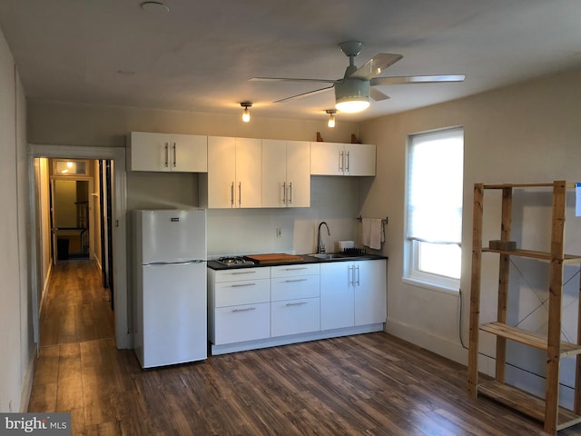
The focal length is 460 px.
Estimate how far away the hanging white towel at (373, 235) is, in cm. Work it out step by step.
Edge pixels: (373, 218), (373, 249)
Real span ≈ 36.7 cm
Span in the image = 249 − 218 = 31 px
Distance = focal length × real span / span in the image = 460 × 36.7 / 31 = 544.6 cm
